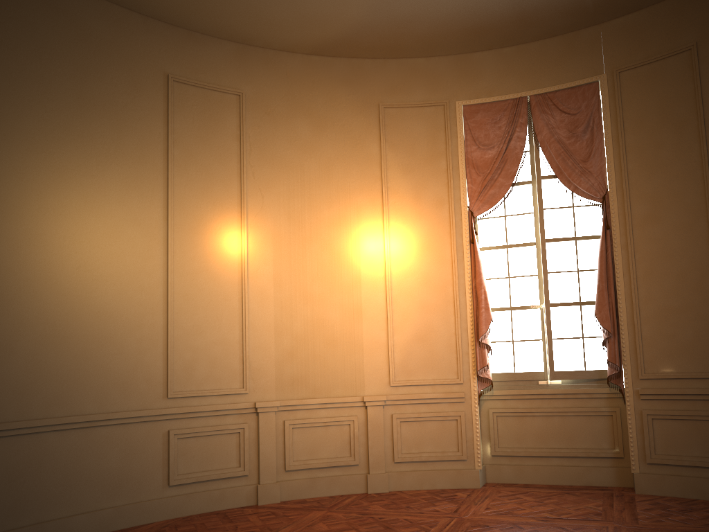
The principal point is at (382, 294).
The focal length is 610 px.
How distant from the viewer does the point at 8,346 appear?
422 centimetres

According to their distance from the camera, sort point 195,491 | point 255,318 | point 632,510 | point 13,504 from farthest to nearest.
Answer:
point 255,318 → point 195,491 → point 632,510 → point 13,504

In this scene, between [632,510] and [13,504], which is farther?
[632,510]

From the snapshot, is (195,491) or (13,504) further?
(195,491)

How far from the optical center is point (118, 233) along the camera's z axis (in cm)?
496

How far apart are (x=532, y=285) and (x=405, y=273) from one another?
1251mm

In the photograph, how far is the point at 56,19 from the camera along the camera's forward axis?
4.74 meters

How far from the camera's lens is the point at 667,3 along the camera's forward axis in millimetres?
5384

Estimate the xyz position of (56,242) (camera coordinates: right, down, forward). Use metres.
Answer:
(-2.43, -0.38, 4.57)

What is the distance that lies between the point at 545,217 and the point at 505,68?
5.10 feet

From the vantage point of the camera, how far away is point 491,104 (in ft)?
20.0

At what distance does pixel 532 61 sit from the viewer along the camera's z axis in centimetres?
600

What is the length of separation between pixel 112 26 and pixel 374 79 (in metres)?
2.42

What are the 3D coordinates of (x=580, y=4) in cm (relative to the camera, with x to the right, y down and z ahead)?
(174, -255, 541)

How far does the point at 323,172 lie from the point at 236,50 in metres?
1.39

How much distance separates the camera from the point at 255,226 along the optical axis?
5.70m

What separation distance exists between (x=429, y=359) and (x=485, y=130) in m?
2.31

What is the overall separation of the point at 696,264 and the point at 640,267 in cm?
45

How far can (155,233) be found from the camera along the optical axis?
518 cm

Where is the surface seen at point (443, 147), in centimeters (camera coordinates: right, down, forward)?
(60, -147, 613)

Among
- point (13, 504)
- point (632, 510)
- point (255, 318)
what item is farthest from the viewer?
point (255, 318)

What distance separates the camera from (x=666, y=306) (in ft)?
17.2
